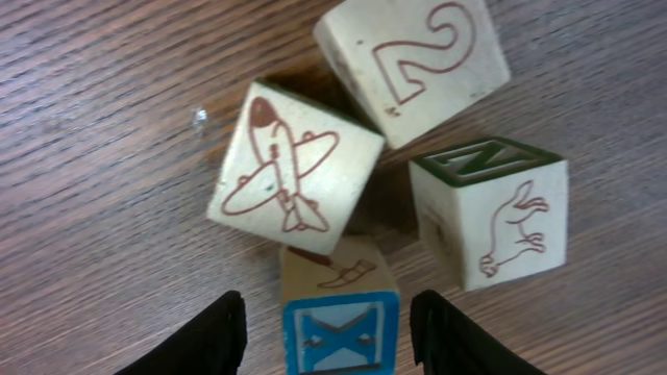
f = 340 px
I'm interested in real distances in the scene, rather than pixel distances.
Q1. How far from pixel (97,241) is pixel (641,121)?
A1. 17.7 cm

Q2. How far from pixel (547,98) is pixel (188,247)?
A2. 12.0 cm

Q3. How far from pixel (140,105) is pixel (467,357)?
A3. 9.7 cm

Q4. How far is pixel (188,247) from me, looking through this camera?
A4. 10.5 cm

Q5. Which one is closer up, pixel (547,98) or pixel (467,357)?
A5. Pixel (467,357)

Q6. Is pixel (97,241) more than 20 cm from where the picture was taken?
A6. No

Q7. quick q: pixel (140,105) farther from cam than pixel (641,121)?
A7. No

